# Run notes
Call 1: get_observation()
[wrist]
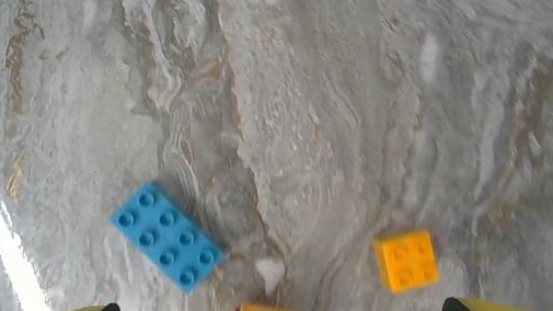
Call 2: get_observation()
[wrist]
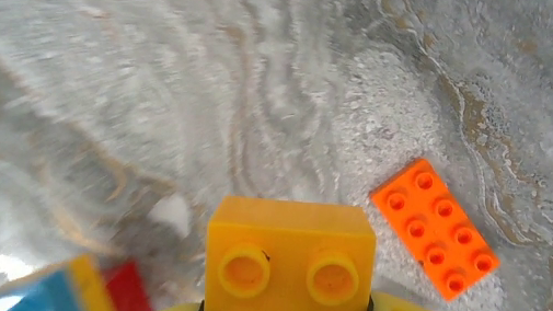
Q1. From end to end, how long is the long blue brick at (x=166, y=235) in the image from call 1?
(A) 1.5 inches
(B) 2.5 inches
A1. B

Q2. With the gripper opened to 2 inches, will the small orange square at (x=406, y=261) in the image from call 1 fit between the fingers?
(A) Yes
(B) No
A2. A

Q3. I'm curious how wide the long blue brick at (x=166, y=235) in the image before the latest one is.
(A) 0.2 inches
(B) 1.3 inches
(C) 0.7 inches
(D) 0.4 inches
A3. B

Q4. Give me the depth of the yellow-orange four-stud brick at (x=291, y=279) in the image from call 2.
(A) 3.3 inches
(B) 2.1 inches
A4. A

